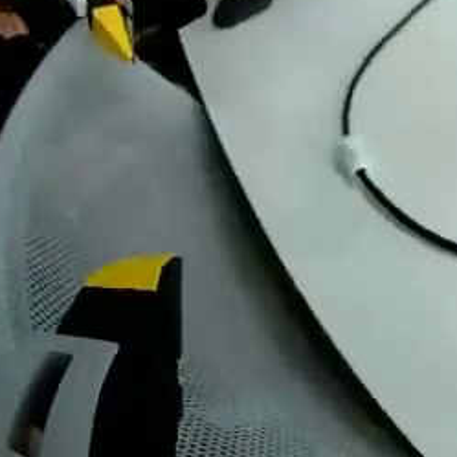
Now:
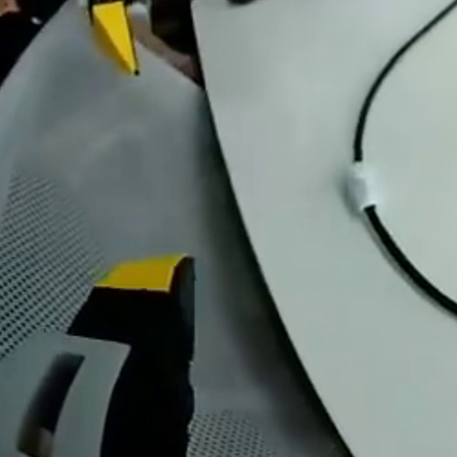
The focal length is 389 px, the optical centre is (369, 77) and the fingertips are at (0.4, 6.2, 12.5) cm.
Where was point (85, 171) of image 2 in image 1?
[99, 176]
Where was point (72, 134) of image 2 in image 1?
[84, 147]
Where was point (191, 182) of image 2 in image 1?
[198, 185]
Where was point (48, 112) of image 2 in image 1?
[60, 127]
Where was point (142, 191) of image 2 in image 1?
[154, 197]
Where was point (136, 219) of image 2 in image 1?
[150, 215]
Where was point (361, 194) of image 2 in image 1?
[351, 161]
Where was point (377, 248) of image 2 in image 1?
[369, 203]
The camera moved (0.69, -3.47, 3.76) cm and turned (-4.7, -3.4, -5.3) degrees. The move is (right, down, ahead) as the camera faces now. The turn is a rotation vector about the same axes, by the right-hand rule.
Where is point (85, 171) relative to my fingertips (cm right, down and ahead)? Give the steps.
Match in image 1: (99, 176)
Lens distortion: too large to triangulate
Depth by eye ≈ 21.2 cm
Right of the camera ≈ -19.8 cm
Down from the camera ≈ 6.6 cm
Offset = (right, down, depth) - fingertips = (-19.8, 6.6, 21.2) - (0.4, 6.2, 12.5) = (-20.2, 0.4, 8.7) cm
Between the fingers? no
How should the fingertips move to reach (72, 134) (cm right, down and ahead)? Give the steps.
Match in image 1: (84, 147)
Lens distortion: too large to triangulate
Depth by eye ≈ 22.0 cm
Right of the camera ≈ -21.6 cm
Down from the camera ≈ 4.2 cm
Offset = (right, down, depth) - fingertips = (-21.6, 4.2, 22.0) - (0.4, 6.2, 12.5) = (-22.0, -2.0, 9.5) cm
Between the fingers? no
